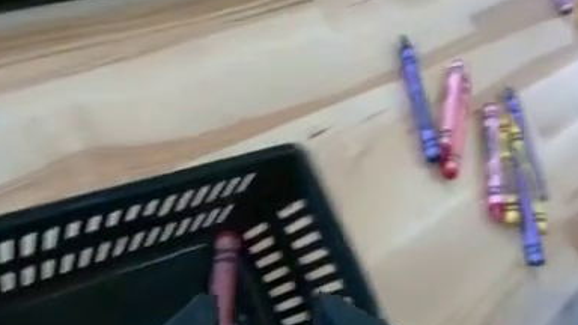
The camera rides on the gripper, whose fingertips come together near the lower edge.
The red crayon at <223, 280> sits ninety-nine millimetres from the gripper's fingertips.
